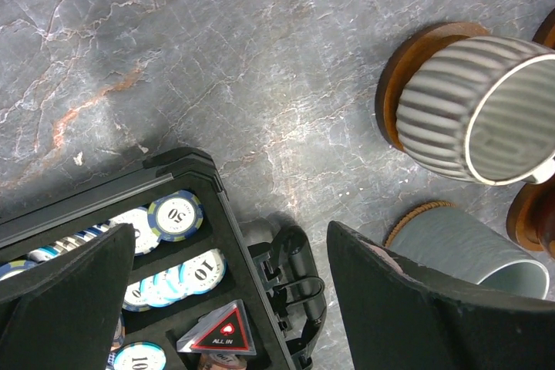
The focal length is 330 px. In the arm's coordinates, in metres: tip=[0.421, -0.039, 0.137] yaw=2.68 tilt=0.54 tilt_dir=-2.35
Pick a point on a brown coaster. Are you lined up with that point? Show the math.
Brown coaster: pixel (395, 78)
Where the gripper would land: (208, 174)
Gap right in the image ≈ 0.153 m
Gap up in the image ≈ 0.055 m
Image right, in the arm's axes = (cos(yaw), sin(yaw)) = (cos(2.68), sin(2.68)) = (-0.895, 0.445)
Image up, in the arm's axes = (-sin(yaw), cos(yaw)) = (-0.445, -0.895)
Move = gap right · image right + gap up · image up = 0.153 · (-0.895, 0.445) + 0.055 · (-0.445, -0.895) = (-0.161, 0.019) m
Target = tip + move = (0.421, -0.039) + (-0.161, 0.019) = (0.260, -0.020) m
Length of the move = √((-0.161)² + 0.019²) = 0.162 m
Lined up (within 0.02 m)? 0.162 ≥ 0.02, so no
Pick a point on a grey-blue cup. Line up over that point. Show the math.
Grey-blue cup: pixel (468, 250)
Where the gripper would land: (208, 174)
Gap right in the image ≈ 0.208 m
Gap up in the image ≈ -0.077 m
Image right, in the arm's axes = (cos(yaw), sin(yaw)) = (cos(2.68), sin(2.68)) = (-0.895, 0.445)
Image up, in the arm's axes = (-sin(yaw), cos(yaw)) = (-0.445, -0.895)
Move = gap right · image right + gap up · image up = 0.208 · (-0.895, 0.445) + (-0.077) · (-0.445, -0.895) = (-0.152, 0.161) m
Target = tip + move = (0.421, -0.039) + (-0.152, 0.161) = (0.269, 0.122) m
Length of the move = √((-0.152)² + 0.161²) = 0.221 m
Lined up before the move (within 0.02 m)? 0.221 ≥ 0.02, so no
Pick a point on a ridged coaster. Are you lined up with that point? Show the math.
Ridged coaster: pixel (405, 219)
Where the gripper would land: (208, 174)
Gap right in the image ≈ 0.199 m
Gap up in the image ≈ -0.080 m
Image right, in the arm's axes = (cos(yaw), sin(yaw)) = (cos(2.68), sin(2.68)) = (-0.895, 0.445)
Image up, in the arm's axes = (-sin(yaw), cos(yaw)) = (-0.445, -0.895)
Move = gap right · image right + gap up · image up = 0.199 · (-0.895, 0.445) + (-0.080) · (-0.445, -0.895) = (-0.143, 0.160) m
Target = tip + move = (0.421, -0.039) + (-0.143, 0.160) = (0.278, 0.121) m
Length of the move = √((-0.143)² + 0.160²) = 0.215 m
Lined up (within 0.02 m)? 0.215 ≥ 0.02, so no
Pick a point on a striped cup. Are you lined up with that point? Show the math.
Striped cup: pixel (475, 107)
Where the gripper would land: (208, 174)
Gap right in the image ≈ 0.158 m
Gap up in the image ≈ 0.043 m
Image right, in the arm's axes = (cos(yaw), sin(yaw)) = (cos(2.68), sin(2.68)) = (-0.895, 0.445)
Image up, in the arm's axes = (-sin(yaw), cos(yaw)) = (-0.445, -0.895)
Move = gap right · image right + gap up · image up = 0.158 · (-0.895, 0.445) + 0.043 · (-0.445, -0.895) = (-0.161, 0.032) m
Target = tip + move = (0.421, -0.039) + (-0.161, 0.032) = (0.260, -0.007) m
Length of the move = √((-0.161)² + 0.032²) = 0.164 m
Lined up (within 0.02 m)? 0.164 ≥ 0.02, so no
